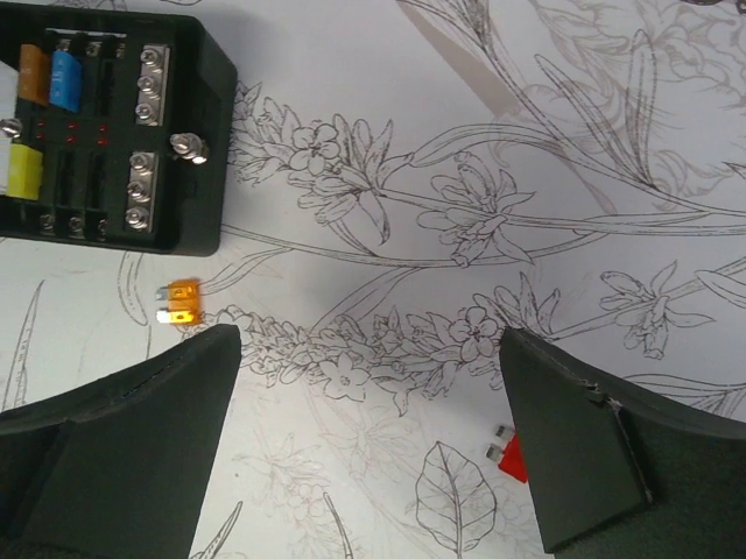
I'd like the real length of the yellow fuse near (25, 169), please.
roughly 1.9 cm
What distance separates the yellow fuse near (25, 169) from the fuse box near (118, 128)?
roughly 3.6 cm
